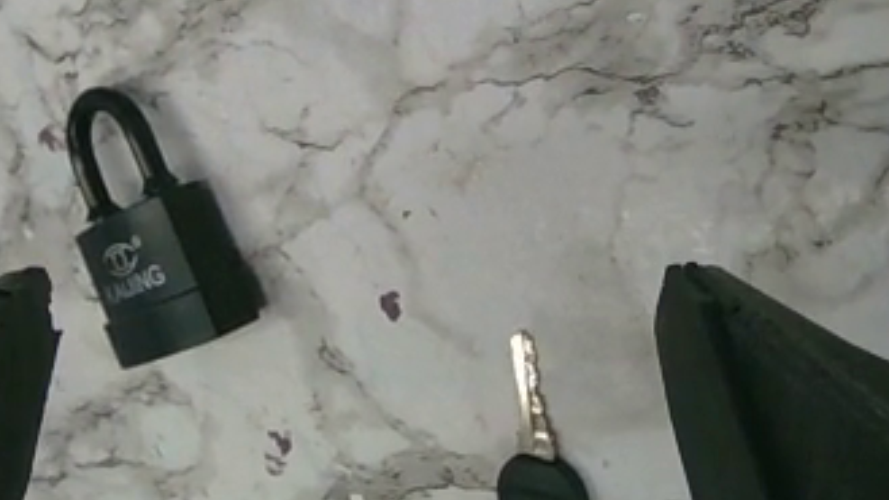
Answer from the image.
Would the black padlock have a bigger row number than the key at (541, 493) in an image array where row 0 is the top?
no
When the black padlock is dragged toward the photo's centre, which side of it leads, left or right?
right
To guide a person at the camera from the key at (541, 493) to the black padlock, do I say go right or left?
left
